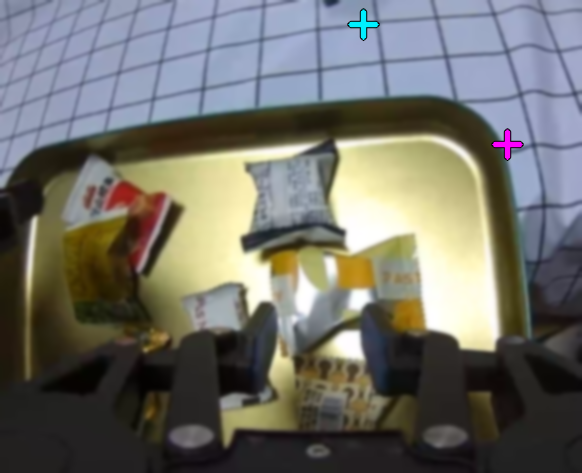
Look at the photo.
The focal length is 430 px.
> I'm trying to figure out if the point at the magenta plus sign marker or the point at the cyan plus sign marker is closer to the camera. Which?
point at the magenta plus sign marker
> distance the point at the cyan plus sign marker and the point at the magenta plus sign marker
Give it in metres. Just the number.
0.126
